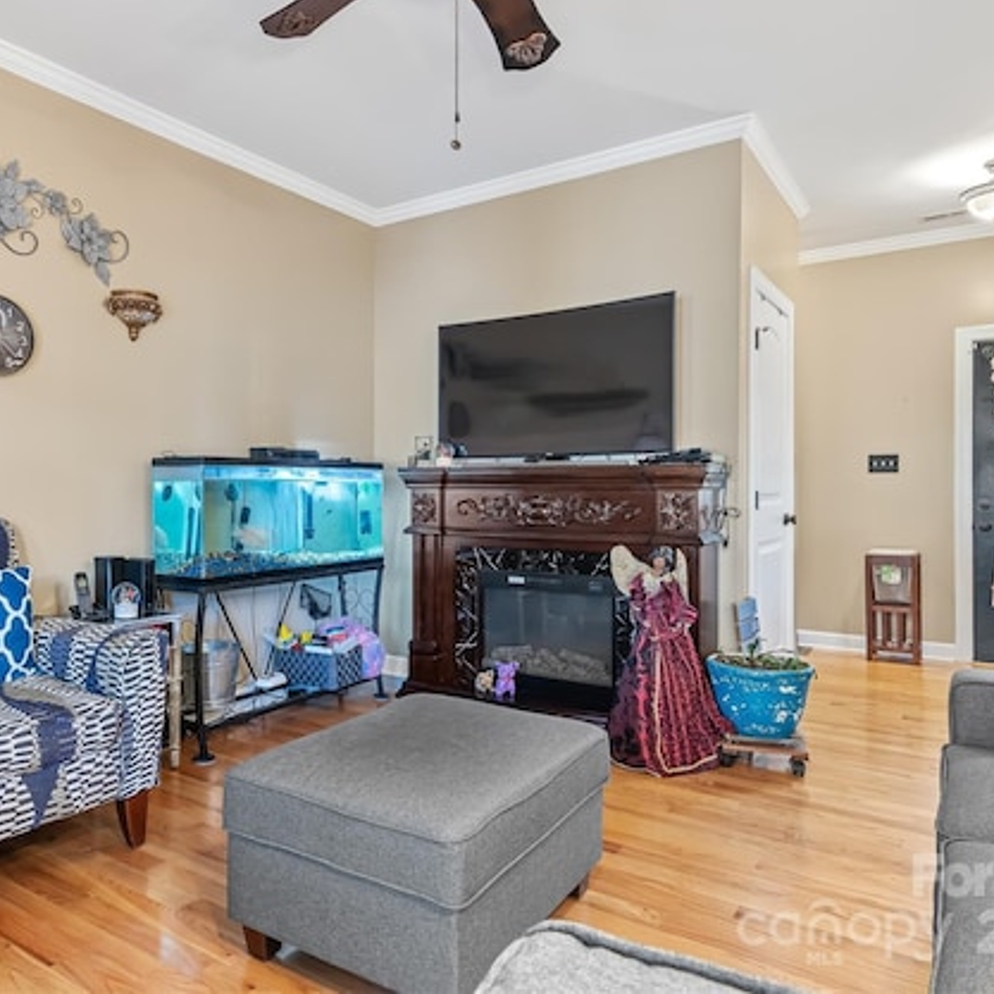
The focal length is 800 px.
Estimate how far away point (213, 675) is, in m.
3.342
